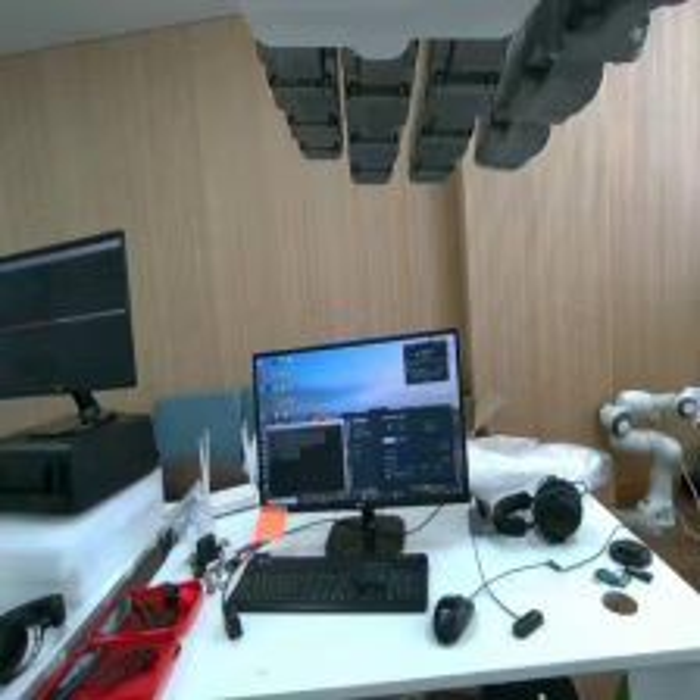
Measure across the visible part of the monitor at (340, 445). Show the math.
True span ≈ 52.6 cm
Opposite edges: (260, 451), (463, 436)
Span in pixels = √((463 − 260)² + (451 − 436)²) = 204 px
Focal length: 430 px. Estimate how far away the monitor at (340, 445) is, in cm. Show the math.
Distance from the camera = focal length × true span / span in pixels = 430 × 52.6 / 204 = 110.9 cm
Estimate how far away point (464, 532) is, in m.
1.10
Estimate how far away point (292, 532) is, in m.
1.20
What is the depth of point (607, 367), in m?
2.52
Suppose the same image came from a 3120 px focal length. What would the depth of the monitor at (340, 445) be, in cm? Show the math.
Distance from the camera = focal length × true span / span in pixels = 3120 × 52.6 / 204 = 804.5 cm
